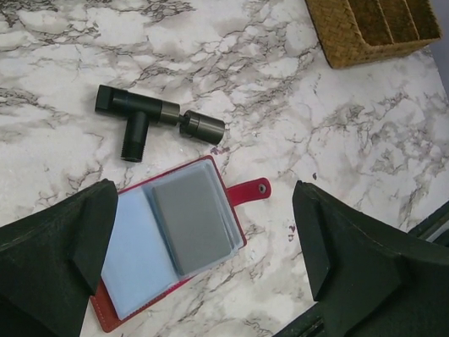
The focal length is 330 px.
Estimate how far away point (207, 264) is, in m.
0.311
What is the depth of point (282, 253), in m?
0.383
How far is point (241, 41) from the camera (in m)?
0.418
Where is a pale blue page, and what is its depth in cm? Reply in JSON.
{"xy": [138, 271], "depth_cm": 28.6}
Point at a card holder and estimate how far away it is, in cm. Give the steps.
Location: (168, 228)
Opposite edges: (141, 183), (196, 273)
Apparent size = sqrt((196 - 141)^2 + (273 - 183)^2) = 105 px
Physical size: about 9.8 cm
Depth = focal length * physical size / apparent size = 330 * 9.8 / 105 = 30.8 cm
